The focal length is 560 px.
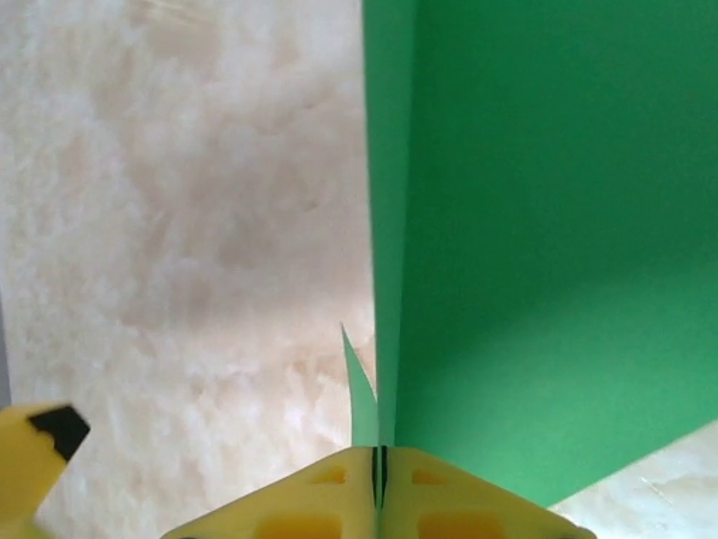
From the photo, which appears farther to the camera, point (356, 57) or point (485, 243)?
point (356, 57)

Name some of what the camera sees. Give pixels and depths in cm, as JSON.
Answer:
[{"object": "sheet", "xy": [605, 204], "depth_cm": 16.1}]

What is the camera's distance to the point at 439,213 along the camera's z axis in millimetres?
196

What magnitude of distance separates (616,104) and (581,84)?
13mm

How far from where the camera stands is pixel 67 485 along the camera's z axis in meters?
0.487

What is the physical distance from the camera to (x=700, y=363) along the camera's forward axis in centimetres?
14.8

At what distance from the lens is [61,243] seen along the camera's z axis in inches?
18.12

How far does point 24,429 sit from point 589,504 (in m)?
0.202

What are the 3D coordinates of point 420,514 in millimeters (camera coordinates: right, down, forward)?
(8, 31, 70)

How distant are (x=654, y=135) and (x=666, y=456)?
92mm

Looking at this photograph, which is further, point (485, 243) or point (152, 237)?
point (152, 237)

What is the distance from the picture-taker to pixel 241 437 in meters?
0.302

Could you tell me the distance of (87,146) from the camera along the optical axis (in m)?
0.414

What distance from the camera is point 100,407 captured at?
427 millimetres

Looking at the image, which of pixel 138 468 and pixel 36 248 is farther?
pixel 36 248

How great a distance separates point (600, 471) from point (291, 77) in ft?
0.667

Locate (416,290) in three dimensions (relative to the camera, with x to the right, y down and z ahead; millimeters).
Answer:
(21, 7, 199)

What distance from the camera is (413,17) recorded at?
204 mm
